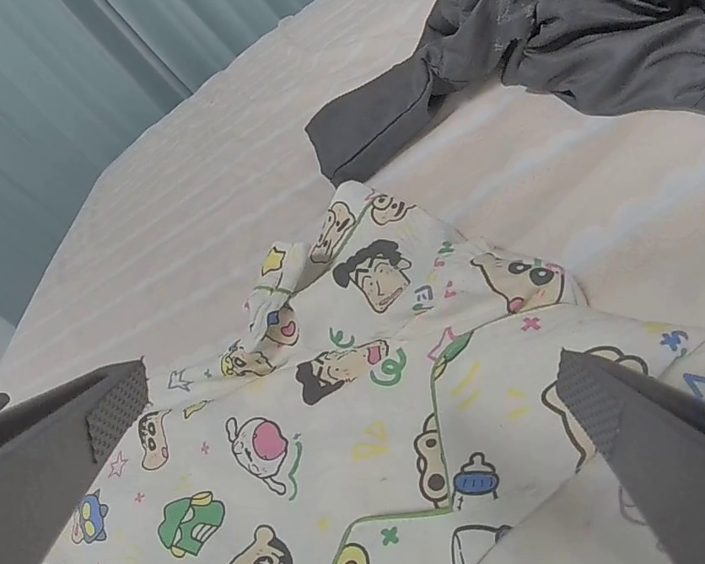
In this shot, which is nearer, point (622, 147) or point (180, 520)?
point (622, 147)

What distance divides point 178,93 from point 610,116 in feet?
4.821

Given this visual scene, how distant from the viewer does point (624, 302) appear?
0.181 meters

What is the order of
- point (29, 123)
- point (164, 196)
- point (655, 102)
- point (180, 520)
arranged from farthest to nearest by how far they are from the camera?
point (29, 123)
point (164, 196)
point (180, 520)
point (655, 102)

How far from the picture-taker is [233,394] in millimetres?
290

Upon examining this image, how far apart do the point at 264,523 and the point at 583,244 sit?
8.59 inches

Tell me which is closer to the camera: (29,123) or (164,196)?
(164,196)

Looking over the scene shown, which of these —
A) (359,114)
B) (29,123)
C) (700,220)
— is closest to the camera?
(700,220)

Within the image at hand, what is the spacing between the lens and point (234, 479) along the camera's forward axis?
0.840 ft

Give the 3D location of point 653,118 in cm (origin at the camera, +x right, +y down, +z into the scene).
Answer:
(17.6, -8.3, 21.1)

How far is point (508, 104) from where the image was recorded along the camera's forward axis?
0.294m

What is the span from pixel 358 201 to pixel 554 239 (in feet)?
0.483

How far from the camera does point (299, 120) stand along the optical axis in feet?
1.711

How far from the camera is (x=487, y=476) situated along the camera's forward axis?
0.169 metres

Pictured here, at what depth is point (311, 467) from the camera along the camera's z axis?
23.1 cm

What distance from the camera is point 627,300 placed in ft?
0.594

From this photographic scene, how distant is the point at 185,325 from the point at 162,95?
1.275 metres

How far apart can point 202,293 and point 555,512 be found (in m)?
0.355

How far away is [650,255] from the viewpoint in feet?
0.600

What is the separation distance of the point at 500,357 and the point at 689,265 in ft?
0.311

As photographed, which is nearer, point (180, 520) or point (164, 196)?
point (180, 520)

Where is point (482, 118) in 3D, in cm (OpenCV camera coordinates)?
(10.0, -11.9, 30.5)

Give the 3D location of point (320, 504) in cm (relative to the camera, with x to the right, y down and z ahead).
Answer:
(-1.5, 11.1, 21.7)
